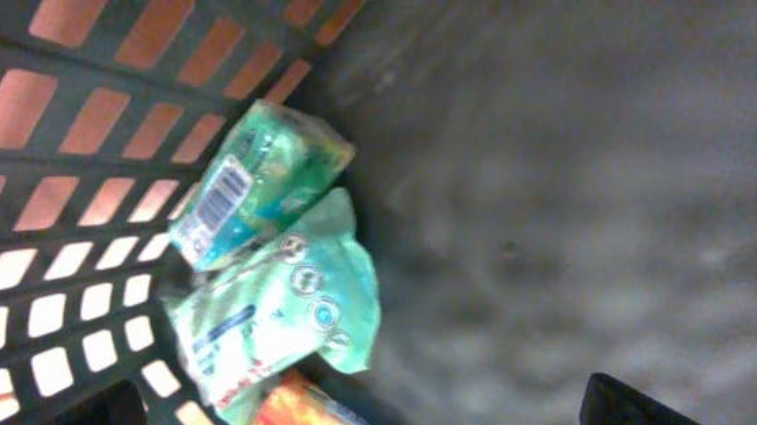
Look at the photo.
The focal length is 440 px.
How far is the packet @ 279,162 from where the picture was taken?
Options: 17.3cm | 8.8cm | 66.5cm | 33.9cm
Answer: 17.3cm
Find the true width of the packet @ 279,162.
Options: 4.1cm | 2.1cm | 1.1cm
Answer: 4.1cm
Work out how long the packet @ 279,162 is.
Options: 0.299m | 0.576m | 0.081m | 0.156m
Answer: 0.081m
